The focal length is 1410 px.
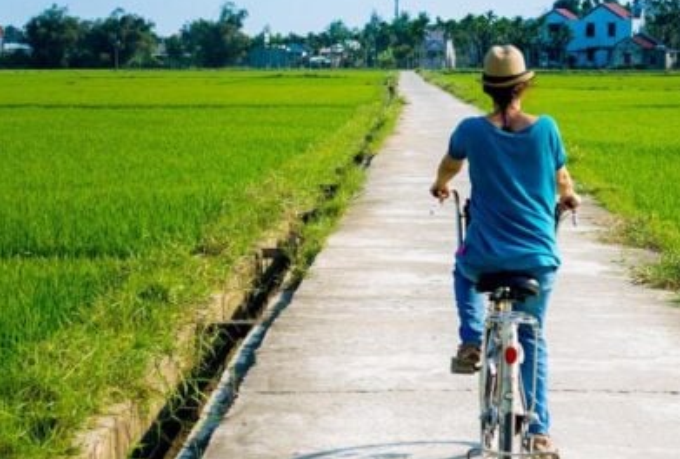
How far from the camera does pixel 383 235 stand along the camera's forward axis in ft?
32.3

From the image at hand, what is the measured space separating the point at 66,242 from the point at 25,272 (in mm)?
1520

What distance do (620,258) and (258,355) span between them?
12.0ft

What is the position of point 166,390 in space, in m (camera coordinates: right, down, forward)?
(-0.71, 0.65, 5.69)

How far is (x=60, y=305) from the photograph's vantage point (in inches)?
269

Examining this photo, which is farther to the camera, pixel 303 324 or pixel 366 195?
pixel 366 195

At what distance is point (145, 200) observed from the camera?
1198cm

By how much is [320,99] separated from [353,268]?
1247 inches

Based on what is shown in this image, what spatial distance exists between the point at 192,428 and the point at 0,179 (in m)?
9.52

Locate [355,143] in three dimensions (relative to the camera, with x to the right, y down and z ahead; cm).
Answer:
(23, -127, 2092)

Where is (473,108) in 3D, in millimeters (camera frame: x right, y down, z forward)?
(3055, -2758, 32354)

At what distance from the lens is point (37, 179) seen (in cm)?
1431

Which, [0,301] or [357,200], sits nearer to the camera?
[0,301]

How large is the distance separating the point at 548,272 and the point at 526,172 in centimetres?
31

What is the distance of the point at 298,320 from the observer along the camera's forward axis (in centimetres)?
660

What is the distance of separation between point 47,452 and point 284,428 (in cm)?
86

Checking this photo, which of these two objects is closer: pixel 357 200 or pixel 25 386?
pixel 25 386

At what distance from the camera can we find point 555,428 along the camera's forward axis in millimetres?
4674

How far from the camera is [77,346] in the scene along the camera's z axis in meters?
5.52

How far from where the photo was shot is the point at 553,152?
4.08 metres

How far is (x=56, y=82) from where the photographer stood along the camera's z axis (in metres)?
61.4

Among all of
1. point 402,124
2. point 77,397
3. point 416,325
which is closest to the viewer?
point 77,397

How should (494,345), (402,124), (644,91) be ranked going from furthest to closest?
(644,91)
(402,124)
(494,345)
